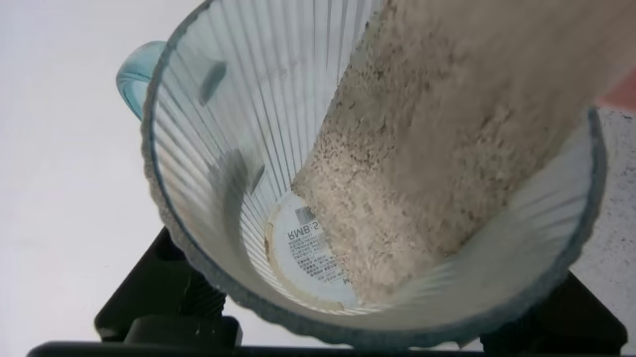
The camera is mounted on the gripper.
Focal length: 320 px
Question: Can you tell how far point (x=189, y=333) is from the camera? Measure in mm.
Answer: 61

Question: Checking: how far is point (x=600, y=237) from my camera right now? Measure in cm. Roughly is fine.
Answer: 27

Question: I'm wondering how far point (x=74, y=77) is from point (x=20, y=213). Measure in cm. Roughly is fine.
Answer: 17

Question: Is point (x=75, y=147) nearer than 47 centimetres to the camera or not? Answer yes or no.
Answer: yes

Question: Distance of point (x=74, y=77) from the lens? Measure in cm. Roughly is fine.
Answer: 34

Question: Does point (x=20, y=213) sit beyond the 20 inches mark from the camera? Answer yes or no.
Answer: no

